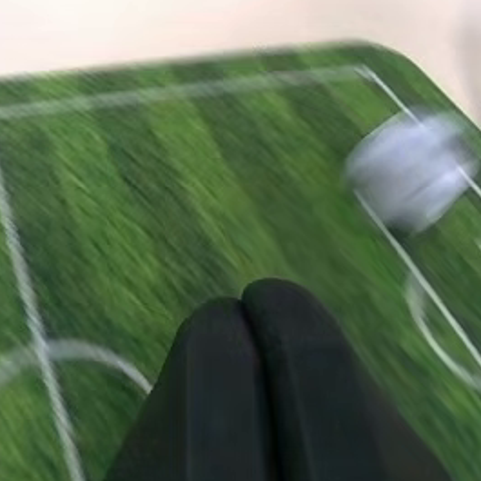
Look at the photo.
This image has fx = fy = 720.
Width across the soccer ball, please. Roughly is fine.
approximately 31mm

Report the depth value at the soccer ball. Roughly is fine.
approximately 163mm

